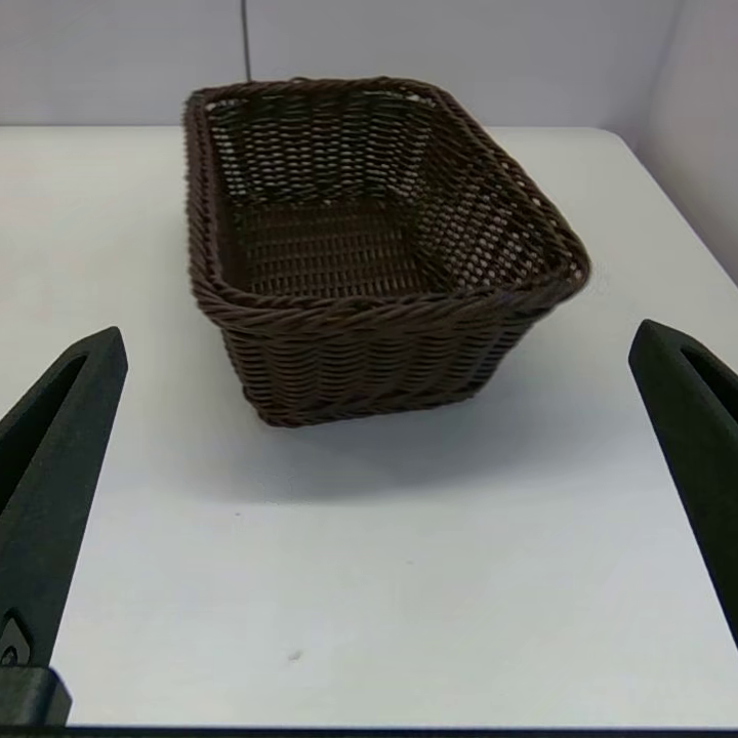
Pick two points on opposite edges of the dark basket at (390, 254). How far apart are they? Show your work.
Real size ≈ 19.2 cm
Opposite edges: (190, 265), (559, 215)
Apparent size = √((559 - 190)² + (265 - 215)²) = 372 px
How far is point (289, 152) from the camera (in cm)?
51.2
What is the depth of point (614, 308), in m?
0.44
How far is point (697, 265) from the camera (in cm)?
48.1
